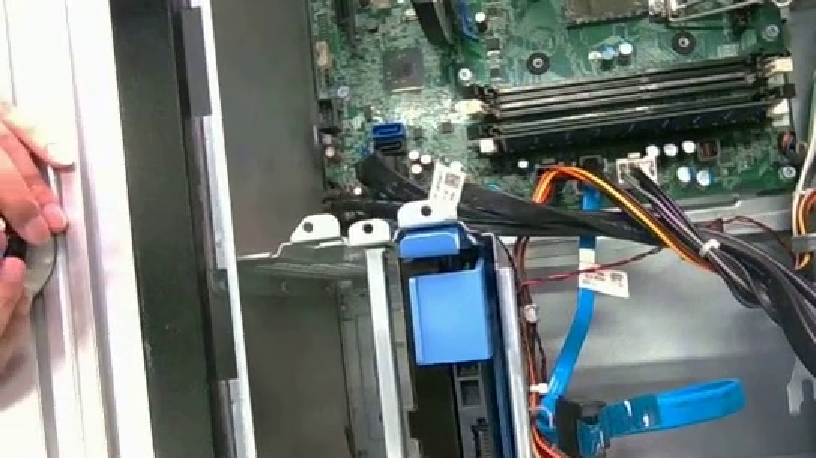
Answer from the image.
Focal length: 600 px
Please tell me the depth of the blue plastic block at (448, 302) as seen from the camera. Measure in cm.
Close to 18 cm.
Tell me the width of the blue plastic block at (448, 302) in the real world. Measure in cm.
Somewhere near 2 cm.
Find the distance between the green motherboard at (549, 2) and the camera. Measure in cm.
Looks like 31 cm.
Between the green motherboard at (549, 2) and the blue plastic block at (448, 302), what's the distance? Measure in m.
It comes to 0.21 m.
